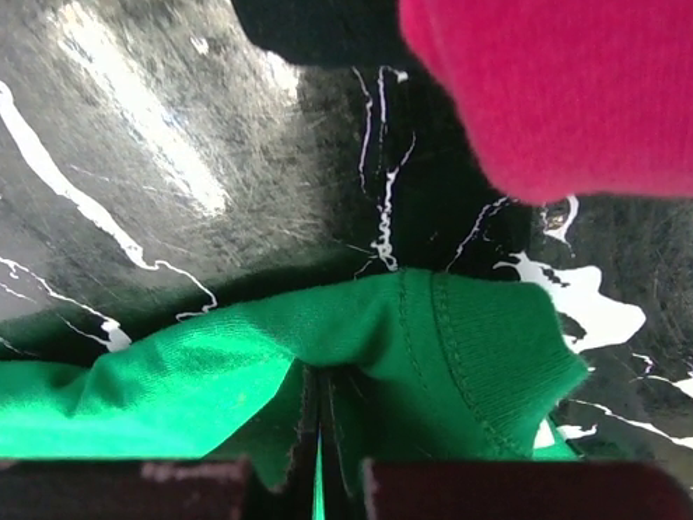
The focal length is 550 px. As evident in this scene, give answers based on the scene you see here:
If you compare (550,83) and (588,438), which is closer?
(550,83)

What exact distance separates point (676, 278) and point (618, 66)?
8.8 centimetres

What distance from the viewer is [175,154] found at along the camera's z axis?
10.2cm

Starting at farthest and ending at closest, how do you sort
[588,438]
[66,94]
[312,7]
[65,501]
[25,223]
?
[588,438] > [25,223] > [66,94] > [312,7] > [65,501]

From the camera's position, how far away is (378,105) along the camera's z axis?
0.293 ft

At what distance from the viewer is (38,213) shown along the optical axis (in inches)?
4.72

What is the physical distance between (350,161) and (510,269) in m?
0.04

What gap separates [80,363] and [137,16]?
12.9cm

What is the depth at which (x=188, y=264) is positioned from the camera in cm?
12.7

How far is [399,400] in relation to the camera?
0.350ft

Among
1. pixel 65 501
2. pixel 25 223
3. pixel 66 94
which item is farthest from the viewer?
pixel 25 223

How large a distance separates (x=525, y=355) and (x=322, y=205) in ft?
0.16

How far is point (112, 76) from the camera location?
0.299ft

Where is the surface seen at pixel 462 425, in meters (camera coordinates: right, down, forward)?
(0.021, 0.031, 0.100)

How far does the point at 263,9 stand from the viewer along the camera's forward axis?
7.6 centimetres

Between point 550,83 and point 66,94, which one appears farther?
point 66,94

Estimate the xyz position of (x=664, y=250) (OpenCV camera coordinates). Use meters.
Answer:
(0.060, -0.002, 0.105)

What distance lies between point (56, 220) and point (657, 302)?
0.432ft

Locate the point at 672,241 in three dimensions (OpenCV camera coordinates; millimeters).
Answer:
(60, -3, 103)

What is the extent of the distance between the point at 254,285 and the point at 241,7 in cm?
6.7

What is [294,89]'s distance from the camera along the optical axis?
3.49 inches

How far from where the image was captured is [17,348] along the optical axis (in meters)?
0.17

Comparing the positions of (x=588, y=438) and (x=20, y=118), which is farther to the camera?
(x=588, y=438)
